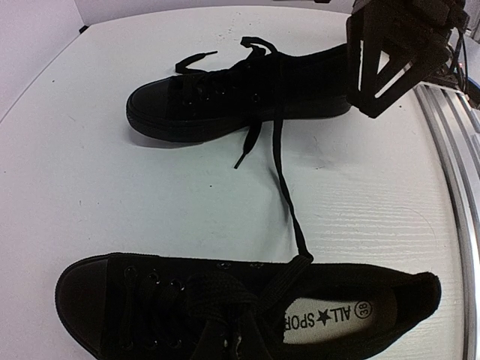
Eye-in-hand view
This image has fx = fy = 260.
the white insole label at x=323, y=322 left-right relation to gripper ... right
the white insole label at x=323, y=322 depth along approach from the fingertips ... 0.02 metres
